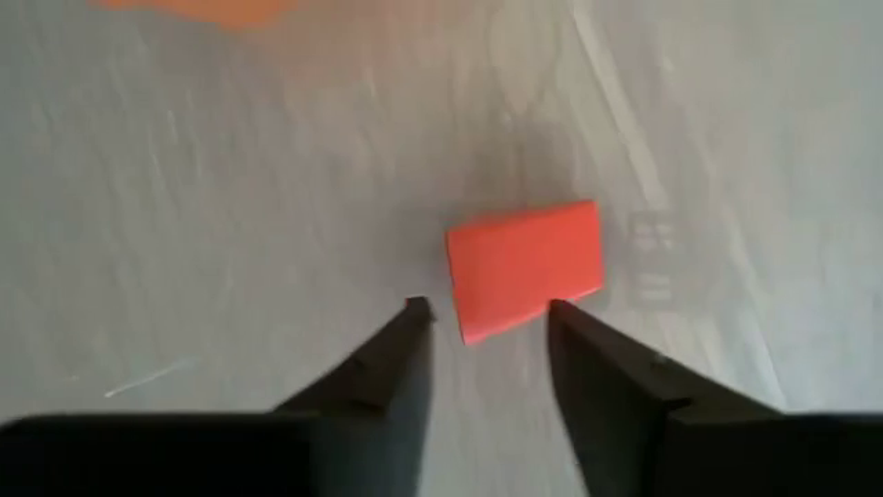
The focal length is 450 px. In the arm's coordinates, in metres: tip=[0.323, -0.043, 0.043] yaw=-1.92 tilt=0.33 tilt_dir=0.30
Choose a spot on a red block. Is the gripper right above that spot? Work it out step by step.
Red block: at (522, 256)
Going straight down, the gripper lands at: (490, 312)
Offset right in the picture ≈ 0.008 m
Offset up in the picture ≈ 0.015 m
Picture right, in the arm's axes = (cos(yaw), sin(yaw)) = (cos(-1.92), sin(-1.92)) = (-0.342, -0.940)
Picture up, in the arm's axes = (-sin(yaw), cos(yaw)) = (0.940, -0.342)
Move = offset right · picture right + offset up · picture up = 0.008 · (-0.342, -0.940) + 0.015 · (0.940, -0.342) = (0.011, -0.013) m
Goal = tip + move = (0.323, -0.043) + (0.011, -0.013) = (0.334, -0.056) m
Distance to move = √(0.011² + (-0.013)²) = 0.017 m
Lined up (within 0.02 m)? 0.017 < 0.02, so yes
